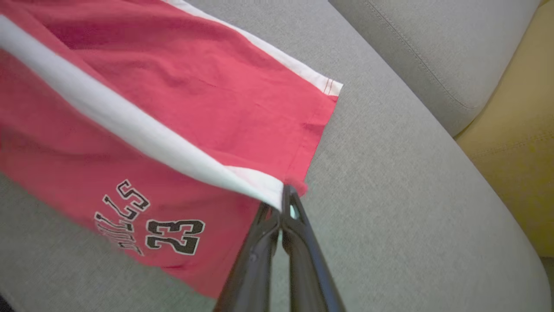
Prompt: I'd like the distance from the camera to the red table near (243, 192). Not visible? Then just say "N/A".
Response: N/A

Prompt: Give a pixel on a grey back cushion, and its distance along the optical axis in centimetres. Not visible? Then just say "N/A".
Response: (433, 43), 47.6 centimetres

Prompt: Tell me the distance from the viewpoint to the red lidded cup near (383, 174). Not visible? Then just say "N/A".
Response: N/A

